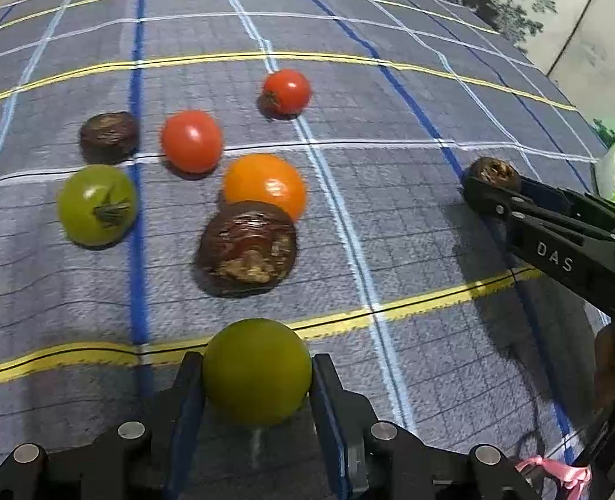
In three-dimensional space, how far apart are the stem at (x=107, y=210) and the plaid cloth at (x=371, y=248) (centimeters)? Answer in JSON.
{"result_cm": 12.4}

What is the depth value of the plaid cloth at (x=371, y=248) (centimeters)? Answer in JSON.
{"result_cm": 17.8}

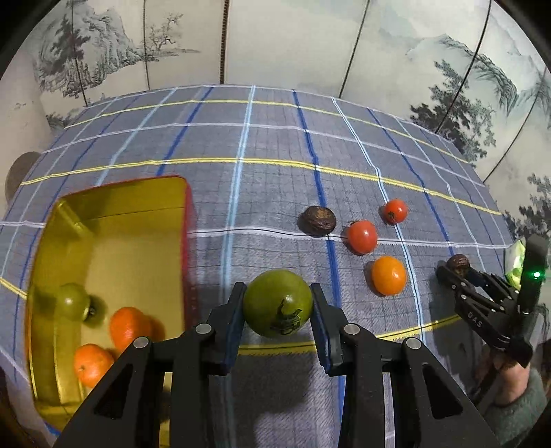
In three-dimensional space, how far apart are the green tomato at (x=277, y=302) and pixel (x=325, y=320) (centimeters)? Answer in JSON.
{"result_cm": 2.4}

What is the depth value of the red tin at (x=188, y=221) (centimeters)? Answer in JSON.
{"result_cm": 16.0}

